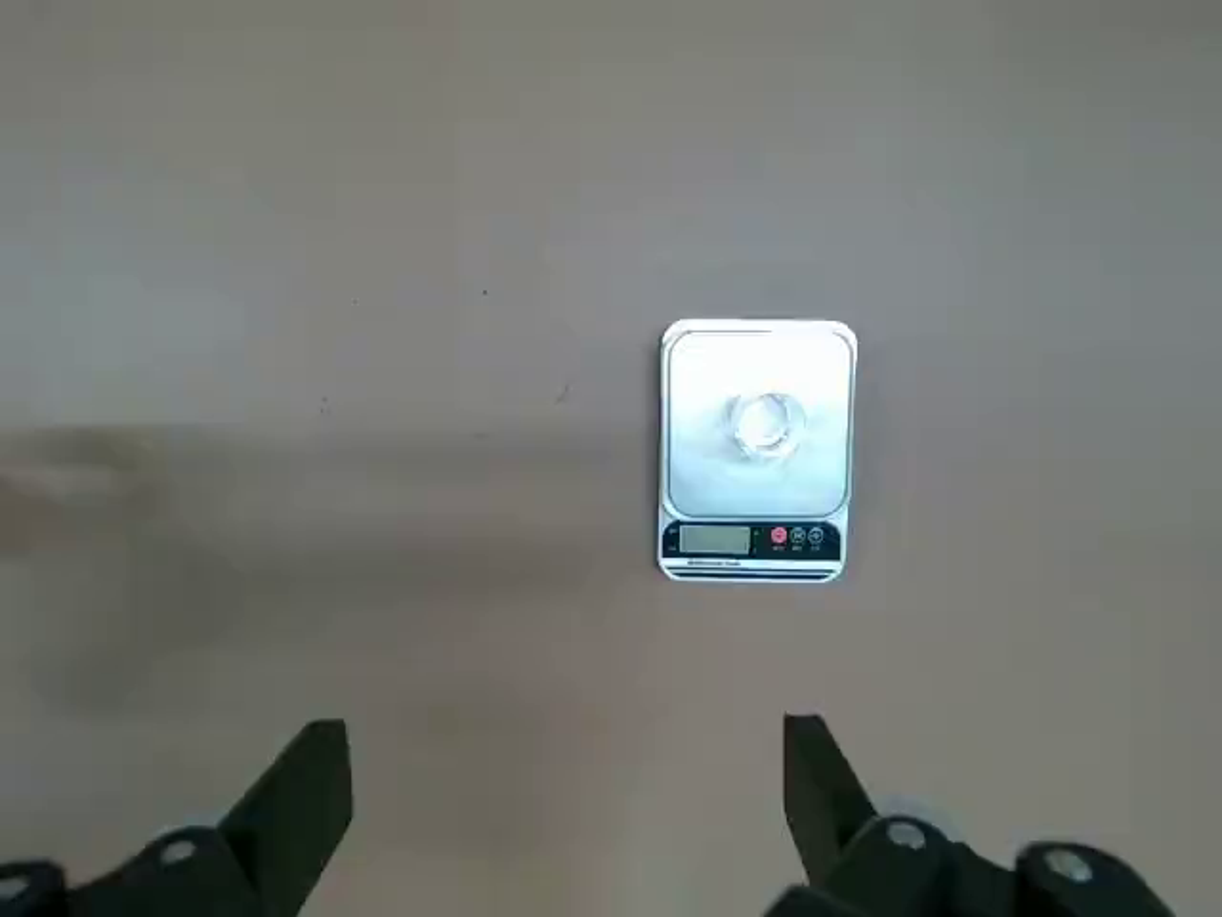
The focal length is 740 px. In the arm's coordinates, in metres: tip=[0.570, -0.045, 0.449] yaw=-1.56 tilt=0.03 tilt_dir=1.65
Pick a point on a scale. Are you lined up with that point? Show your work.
Scale: at (757, 392)
Spot straight below the gripper: (622, 465)
Gap right in the picture ≈ 0.101 m
Gap up in the picture ≈ 0.058 m
Picture right, in the arm's axes = (cos(yaw), sin(yaw)) = (cos(-1.56), sin(-1.56)) = (0.011, -1.000)
Picture up, in the arm's axes = (-sin(yaw), cos(yaw)) = (1.000, 0.011)
Move = gap right × picture right + gap up × picture up = 0.101 × (0.011, -1.000) + 0.058 × (1.000, 0.011) = (0.059, -0.100) m
Target = tip + move = (0.570, -0.045) + (0.059, -0.100) = (0.629, -0.145) m
Distance to move = √(0.059² + (-0.100)²) = 0.116 m
Lined up (within 0.02 m)? 0.116 ≥ 0.02, so no
